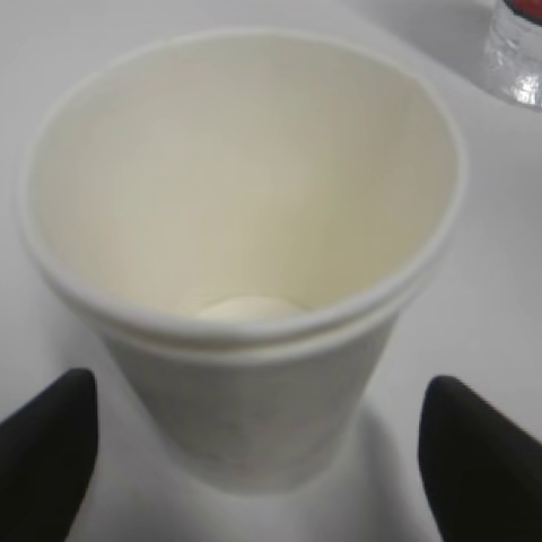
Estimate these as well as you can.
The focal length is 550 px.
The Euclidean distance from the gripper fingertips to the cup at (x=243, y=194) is 5 centimeters.
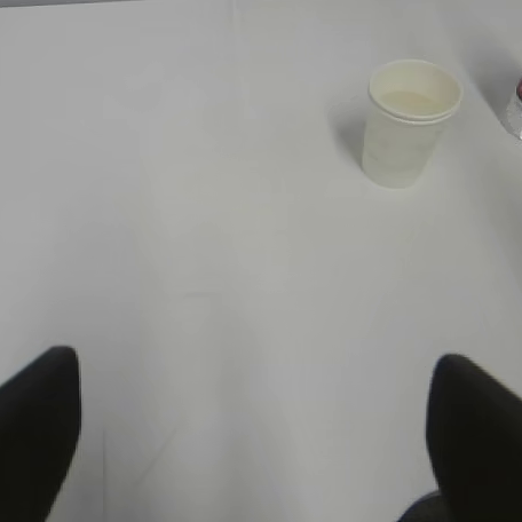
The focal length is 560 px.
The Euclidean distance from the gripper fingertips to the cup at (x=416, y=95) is 37 centimeters.
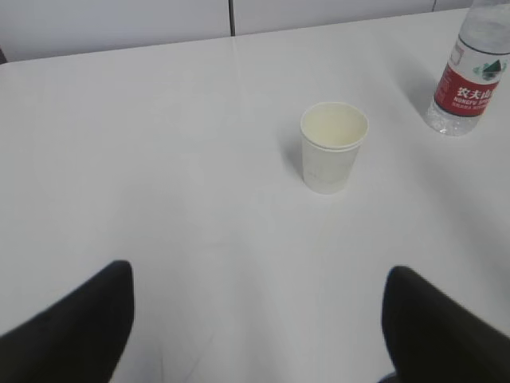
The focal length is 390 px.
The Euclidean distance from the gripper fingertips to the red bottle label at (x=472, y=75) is 44 centimeters.
